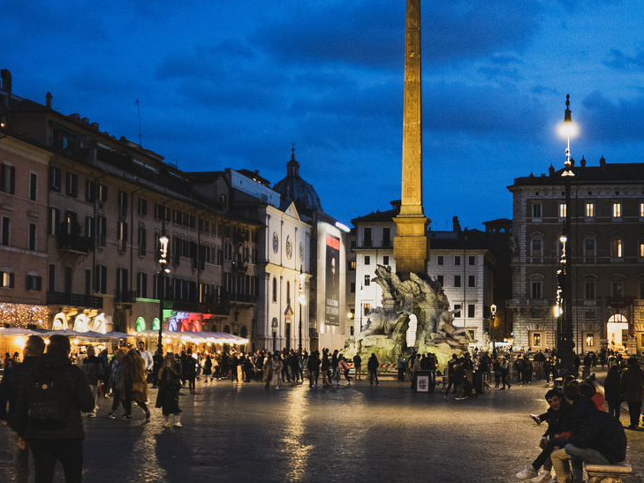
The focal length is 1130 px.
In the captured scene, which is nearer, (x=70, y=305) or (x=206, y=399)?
(x=206, y=399)

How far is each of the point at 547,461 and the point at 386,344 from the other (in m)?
37.8

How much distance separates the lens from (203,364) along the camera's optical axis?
51.7m

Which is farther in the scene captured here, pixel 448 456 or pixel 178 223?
pixel 178 223

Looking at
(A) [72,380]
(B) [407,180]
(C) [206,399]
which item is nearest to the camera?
(A) [72,380]

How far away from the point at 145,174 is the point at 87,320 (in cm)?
1198

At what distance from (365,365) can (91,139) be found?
20.0 meters

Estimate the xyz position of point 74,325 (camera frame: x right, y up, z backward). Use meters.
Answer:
(-12.48, -4.25, -57.33)

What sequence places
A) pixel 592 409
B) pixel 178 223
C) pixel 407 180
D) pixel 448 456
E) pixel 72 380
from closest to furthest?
pixel 72 380
pixel 592 409
pixel 448 456
pixel 407 180
pixel 178 223

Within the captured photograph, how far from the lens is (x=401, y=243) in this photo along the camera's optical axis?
164 feet

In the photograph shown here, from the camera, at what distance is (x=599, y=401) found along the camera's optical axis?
51.7 feet

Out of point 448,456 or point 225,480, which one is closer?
point 225,480

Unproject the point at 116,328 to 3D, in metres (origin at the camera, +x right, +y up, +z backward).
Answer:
(-11.17, -4.76, -61.59)

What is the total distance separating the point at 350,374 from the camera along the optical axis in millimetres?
49403

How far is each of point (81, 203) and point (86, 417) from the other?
3474 centimetres

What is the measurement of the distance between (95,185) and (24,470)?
165 feet

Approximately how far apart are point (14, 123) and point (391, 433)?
40000 mm

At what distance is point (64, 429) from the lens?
30.0 feet

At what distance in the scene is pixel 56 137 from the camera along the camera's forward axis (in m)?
56.5

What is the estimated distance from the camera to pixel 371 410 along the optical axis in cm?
2725

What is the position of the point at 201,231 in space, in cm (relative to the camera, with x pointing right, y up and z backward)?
(-791, 62, -7477)

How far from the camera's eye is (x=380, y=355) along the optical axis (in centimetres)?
5072

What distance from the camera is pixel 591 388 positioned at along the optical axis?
1387 cm
